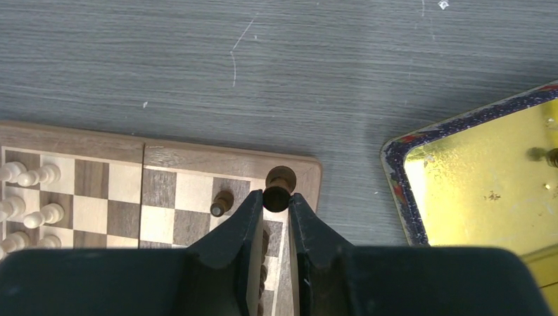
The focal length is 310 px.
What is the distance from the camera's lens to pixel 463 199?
25.9 cm

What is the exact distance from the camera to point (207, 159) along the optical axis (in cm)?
24.3

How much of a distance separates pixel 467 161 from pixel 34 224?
0.354m

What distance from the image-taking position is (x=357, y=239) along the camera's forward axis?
0.272 meters

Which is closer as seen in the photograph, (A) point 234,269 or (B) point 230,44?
(A) point 234,269

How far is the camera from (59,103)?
10.58 inches

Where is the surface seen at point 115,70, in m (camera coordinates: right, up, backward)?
(-0.141, 0.075, -0.262)

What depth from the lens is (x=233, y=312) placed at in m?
0.060

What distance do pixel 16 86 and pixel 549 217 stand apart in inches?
18.88

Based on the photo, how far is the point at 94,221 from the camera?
25.5 centimetres

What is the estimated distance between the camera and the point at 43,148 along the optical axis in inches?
9.77

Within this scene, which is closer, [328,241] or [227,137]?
[328,241]

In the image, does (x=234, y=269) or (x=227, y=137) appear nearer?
(x=234, y=269)

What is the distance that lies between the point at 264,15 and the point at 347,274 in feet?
0.830

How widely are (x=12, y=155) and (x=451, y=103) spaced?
0.368 metres

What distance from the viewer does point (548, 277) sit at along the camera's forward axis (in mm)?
265

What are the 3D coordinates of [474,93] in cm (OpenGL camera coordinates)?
(16.3, 5.4, -25.1)
